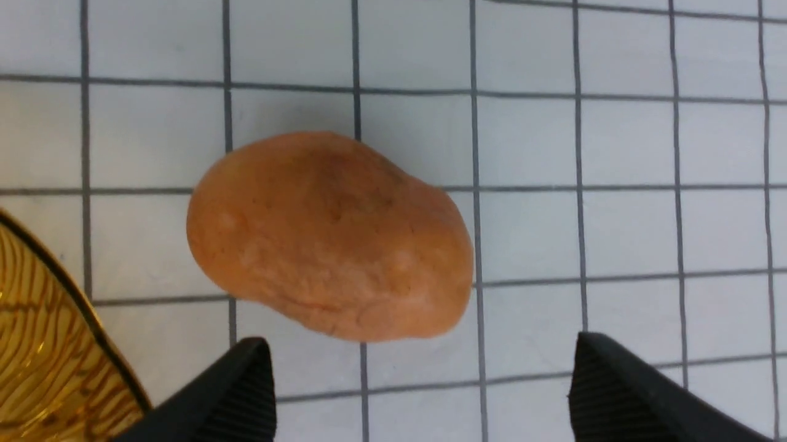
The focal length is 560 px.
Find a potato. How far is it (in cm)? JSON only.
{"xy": [329, 238], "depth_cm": 15.5}
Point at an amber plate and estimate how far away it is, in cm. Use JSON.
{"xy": [72, 393], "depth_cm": 18.5}
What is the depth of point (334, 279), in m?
0.157
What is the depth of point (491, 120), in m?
0.223
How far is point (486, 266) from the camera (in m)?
0.223
